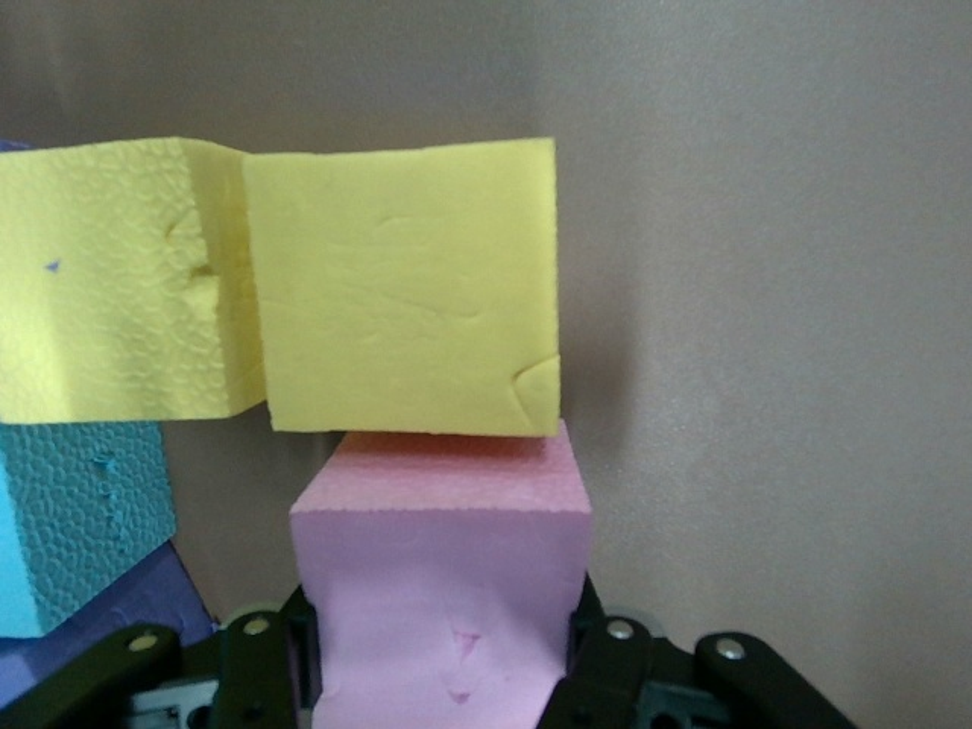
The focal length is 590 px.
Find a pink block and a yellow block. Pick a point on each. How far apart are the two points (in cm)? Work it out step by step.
Pink block: at (444, 545), depth ~ 11.7 cm
Yellow block: at (406, 265), depth ~ 11.5 cm
Gap across the image ~ 5.6 cm
Depth gap = 11.7 - 11.5 = 0.2 cm
Distance = sqrt(gap across the image**2 + depth gap**2) = sqrt(5.6**2 + 0.2**2) = 5.6 cm
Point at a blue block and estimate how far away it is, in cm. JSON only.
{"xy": [154, 593], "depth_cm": 19.5}
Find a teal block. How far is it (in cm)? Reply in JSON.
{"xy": [85, 497], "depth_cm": 16.6}
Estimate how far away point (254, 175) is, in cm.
11.6
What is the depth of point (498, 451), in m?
0.140
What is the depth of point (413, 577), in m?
0.119
